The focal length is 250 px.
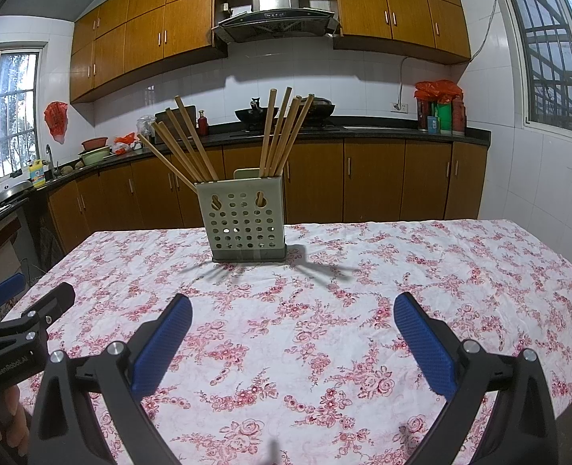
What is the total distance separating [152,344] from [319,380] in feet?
0.620

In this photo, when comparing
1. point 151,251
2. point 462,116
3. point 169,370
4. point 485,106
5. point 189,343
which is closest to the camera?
point 169,370

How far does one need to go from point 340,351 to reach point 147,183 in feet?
5.845

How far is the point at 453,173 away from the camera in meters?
1.414

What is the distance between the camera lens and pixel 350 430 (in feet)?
0.505

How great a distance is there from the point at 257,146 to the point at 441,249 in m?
1.275

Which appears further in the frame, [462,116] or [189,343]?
[462,116]

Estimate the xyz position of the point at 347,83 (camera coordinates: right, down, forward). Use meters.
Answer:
(0.500, -1.229, 1.708)

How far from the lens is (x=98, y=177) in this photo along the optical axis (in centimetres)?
154.8

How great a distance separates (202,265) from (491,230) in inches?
26.07

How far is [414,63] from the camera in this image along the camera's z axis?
5.098 ft

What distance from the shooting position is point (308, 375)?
0.213m

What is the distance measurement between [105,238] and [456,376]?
0.716 m

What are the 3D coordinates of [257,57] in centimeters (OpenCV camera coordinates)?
(-24.9, -144.8, 164.9)

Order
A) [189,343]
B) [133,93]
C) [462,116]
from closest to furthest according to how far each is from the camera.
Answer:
1. [189,343]
2. [462,116]
3. [133,93]

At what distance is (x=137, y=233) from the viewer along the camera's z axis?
1.784 feet

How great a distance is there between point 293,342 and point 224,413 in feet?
0.367

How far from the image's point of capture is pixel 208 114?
1.869m

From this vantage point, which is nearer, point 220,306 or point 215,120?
point 220,306

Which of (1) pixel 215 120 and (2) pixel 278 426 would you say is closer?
(2) pixel 278 426

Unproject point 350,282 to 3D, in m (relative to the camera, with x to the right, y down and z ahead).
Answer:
(0.095, 0.073, 0.347)

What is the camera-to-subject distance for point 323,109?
150.1cm

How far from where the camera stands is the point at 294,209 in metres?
1.617
